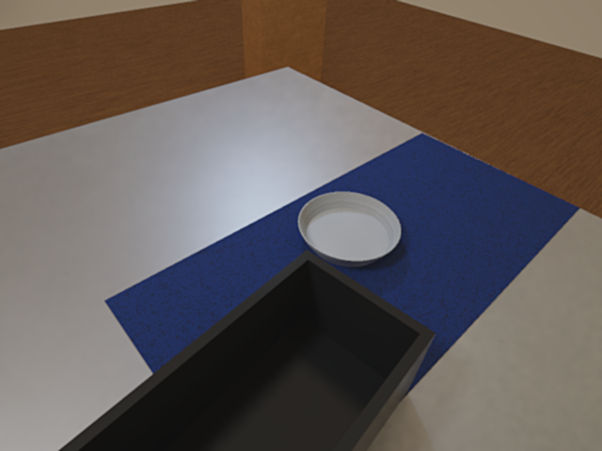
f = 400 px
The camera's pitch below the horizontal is 42 degrees.
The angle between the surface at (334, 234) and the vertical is 90 degrees.
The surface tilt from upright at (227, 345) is 0 degrees.
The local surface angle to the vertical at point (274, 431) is 90 degrees.
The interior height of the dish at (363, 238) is 18 millimetres.
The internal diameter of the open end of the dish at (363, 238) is 109 millimetres.
